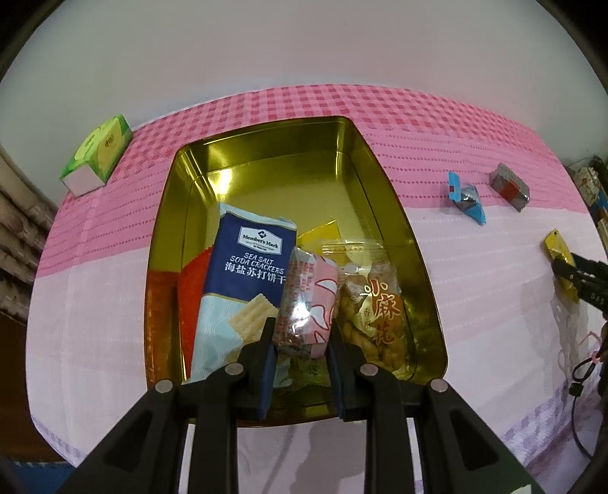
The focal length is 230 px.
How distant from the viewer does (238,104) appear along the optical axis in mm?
307

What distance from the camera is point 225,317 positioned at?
4.63 inches

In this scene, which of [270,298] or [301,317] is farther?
[270,298]

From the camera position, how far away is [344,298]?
132 mm

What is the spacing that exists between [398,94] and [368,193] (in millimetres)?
278

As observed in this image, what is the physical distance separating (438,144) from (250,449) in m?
0.39

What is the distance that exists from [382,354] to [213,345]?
9.6 centimetres

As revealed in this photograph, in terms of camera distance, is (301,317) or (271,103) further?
(271,103)

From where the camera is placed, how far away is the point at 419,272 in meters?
0.13

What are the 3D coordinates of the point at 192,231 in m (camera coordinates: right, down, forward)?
(-0.100, -0.029, 0.201)

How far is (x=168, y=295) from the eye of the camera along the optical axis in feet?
0.50

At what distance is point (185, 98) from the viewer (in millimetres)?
313

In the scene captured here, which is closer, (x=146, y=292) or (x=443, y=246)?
(x=146, y=292)

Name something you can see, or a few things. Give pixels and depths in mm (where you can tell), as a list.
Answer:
- blue soda cracker pack [245, 281]: 132 mm
- gold tin [266, 171]: 228 mm
- green box [99, 156]

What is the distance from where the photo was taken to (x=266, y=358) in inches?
3.41

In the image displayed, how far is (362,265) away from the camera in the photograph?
0.14 metres

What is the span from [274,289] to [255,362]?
0.06 metres

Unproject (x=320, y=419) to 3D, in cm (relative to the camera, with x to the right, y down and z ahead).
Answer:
(1.0, 7.7, 9.6)
